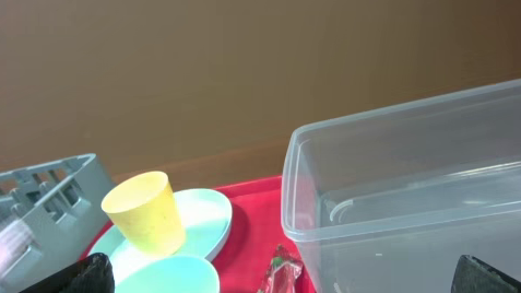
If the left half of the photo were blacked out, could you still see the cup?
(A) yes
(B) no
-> (B)
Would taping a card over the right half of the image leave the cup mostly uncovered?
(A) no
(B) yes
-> (B)
